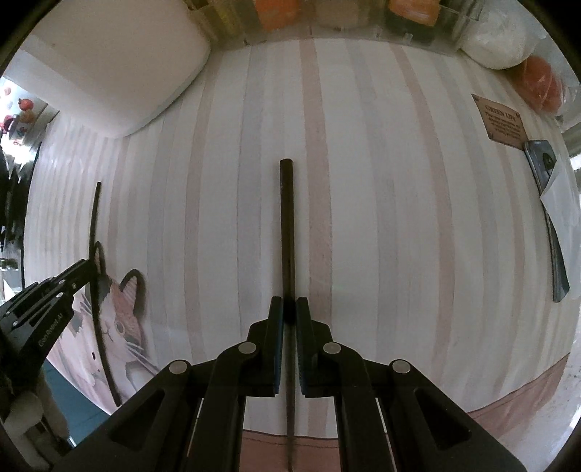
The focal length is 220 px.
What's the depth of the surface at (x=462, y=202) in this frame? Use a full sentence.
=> The range from the camera to the surface at (x=462, y=202) is 10.9 centimeters.
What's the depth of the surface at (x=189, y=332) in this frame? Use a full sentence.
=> The range from the camera to the surface at (x=189, y=332) is 13.3 centimeters.
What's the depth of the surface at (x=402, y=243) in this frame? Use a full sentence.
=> The range from the camera to the surface at (x=402, y=243) is 11.5 centimeters.
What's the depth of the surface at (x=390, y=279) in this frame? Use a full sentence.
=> The range from the camera to the surface at (x=390, y=279) is 11.5 centimeters.
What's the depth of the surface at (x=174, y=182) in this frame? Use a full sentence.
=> The range from the camera to the surface at (x=174, y=182) is 13.9 centimeters.
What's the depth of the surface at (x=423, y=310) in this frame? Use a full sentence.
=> The range from the camera to the surface at (x=423, y=310) is 11.1 centimeters.
